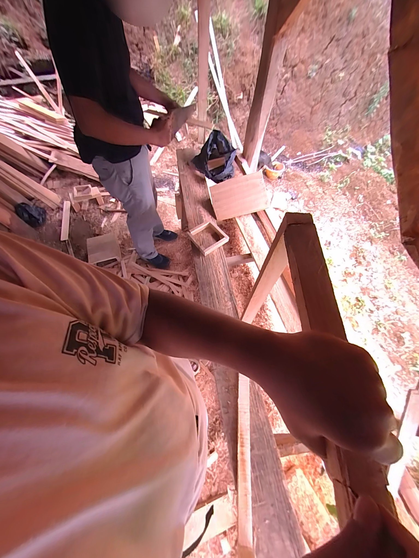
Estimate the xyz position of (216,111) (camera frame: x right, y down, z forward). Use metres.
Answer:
(0.075, -1.808, 2.169)

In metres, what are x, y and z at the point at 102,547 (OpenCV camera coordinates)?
(-0.088, 0.221, 0.165)

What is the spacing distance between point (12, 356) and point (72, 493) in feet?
0.382

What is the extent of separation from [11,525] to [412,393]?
2.600 ft

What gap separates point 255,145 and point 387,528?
144.5 centimetres

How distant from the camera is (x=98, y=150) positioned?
953mm

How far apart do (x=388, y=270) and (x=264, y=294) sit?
2.351 metres

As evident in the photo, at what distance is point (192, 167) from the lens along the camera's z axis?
1.176m

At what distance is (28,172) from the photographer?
191.4cm

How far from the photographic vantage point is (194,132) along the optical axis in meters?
2.103

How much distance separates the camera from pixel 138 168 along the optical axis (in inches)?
39.20

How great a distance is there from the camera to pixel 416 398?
0.527 meters

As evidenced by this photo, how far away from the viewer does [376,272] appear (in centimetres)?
208.5

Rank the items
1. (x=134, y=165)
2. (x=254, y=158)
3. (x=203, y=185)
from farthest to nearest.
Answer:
(x=254, y=158) > (x=203, y=185) > (x=134, y=165)

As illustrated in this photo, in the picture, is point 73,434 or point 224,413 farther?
point 224,413

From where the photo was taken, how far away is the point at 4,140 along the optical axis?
1747mm

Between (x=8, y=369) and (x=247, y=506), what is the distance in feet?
2.471

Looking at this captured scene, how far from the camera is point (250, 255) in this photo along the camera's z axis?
0.998m

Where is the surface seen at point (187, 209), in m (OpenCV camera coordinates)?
(-0.121, -0.380, 1.092)

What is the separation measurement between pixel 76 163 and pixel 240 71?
1762 millimetres

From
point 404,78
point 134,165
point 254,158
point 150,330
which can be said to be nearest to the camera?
point 150,330

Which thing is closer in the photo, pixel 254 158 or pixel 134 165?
pixel 134 165

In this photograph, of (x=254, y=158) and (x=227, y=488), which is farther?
(x=254, y=158)
